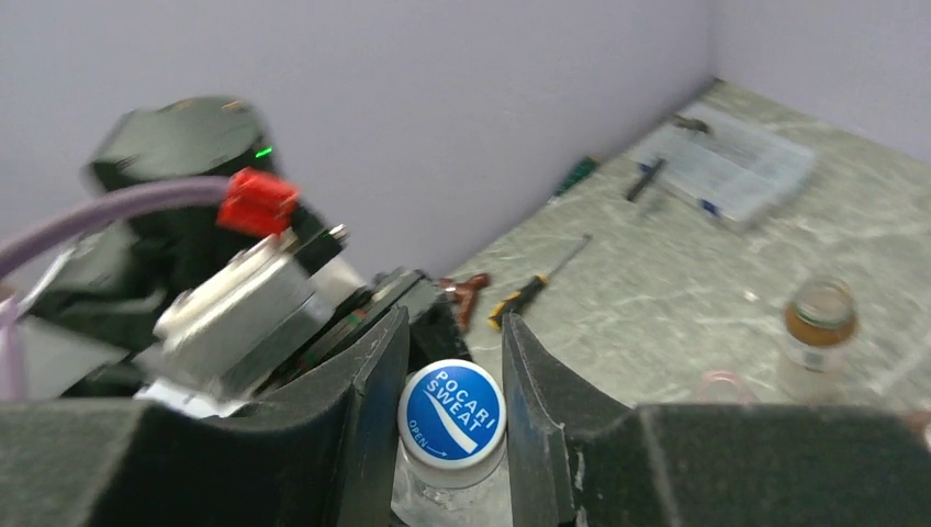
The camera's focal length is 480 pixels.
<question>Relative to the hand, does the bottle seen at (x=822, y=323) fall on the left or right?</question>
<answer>I'd say right.</answer>
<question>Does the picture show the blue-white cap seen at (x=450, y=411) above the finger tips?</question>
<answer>No.</answer>
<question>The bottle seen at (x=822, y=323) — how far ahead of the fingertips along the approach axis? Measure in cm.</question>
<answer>12.3 centimetres.</answer>
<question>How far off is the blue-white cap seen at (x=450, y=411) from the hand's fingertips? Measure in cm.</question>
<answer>Estimated at 3.1 centimetres.</answer>
